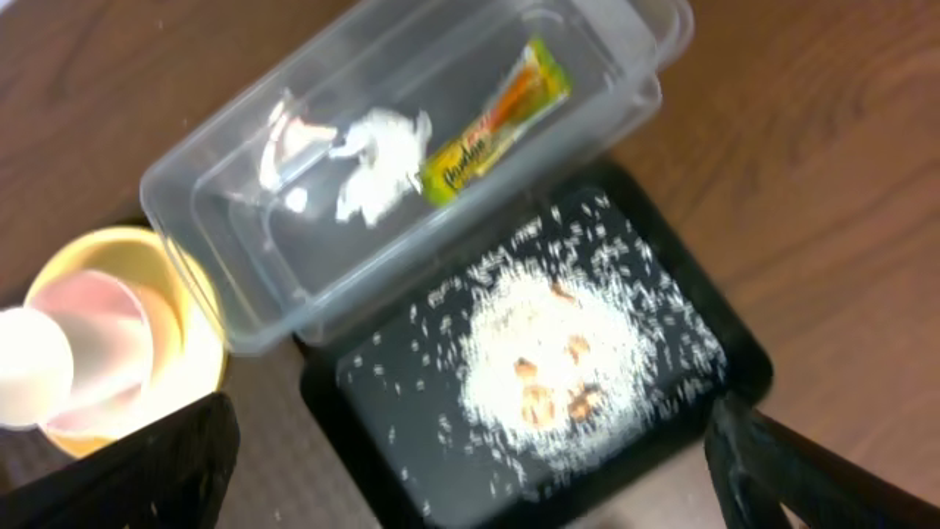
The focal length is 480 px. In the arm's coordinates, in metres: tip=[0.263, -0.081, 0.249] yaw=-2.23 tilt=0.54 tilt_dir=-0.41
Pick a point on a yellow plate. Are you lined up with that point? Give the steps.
Yellow plate: pixel (119, 250)
Going straight down, the gripper lands at: (518, 343)
Error right in the image: about -0.326 m
Error up in the image: about 0.070 m
Image right, in the arm's axes = (cos(yaw), sin(yaw)) = (cos(-2.23), sin(-2.23)) = (-0.612, -0.790)
Image up, in the arm's axes = (-sin(yaw), cos(yaw)) = (0.790, -0.612)
Move = error right * image right + error up * image up = -0.326 * (-0.612, -0.790) + 0.070 * (0.790, -0.612) = (0.255, 0.215) m
Target = tip + move = (0.263, -0.081) + (0.255, 0.215) = (0.518, 0.134) m
Distance to move = sqrt(0.255^2 + 0.215^2) = 0.334 m
Lined up (within 0.02 m)? 0.334 >= 0.02, so no
